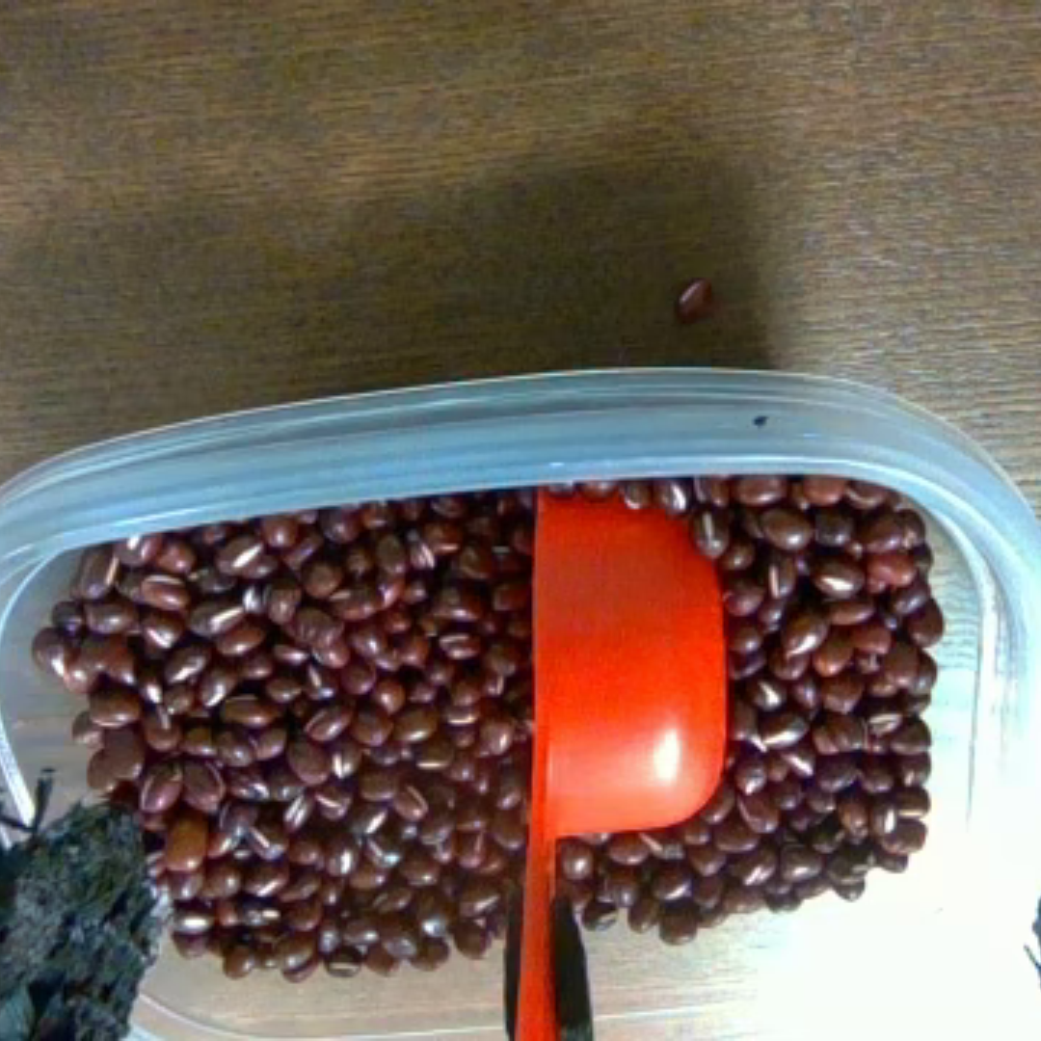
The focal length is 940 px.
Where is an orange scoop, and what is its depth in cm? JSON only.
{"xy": [628, 591], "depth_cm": 13.8}
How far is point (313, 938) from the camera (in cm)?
16.2
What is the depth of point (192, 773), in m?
0.15
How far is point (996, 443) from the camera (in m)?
0.19
